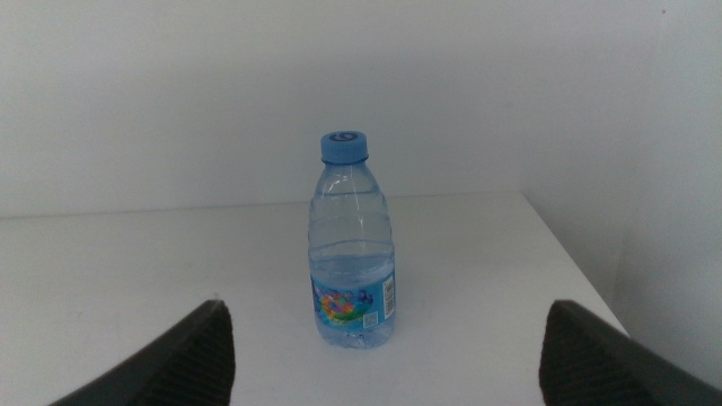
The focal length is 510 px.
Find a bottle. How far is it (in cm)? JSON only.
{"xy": [350, 223], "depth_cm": 35.8}
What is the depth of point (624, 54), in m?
0.594
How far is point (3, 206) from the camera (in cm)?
66.4
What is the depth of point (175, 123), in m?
0.622
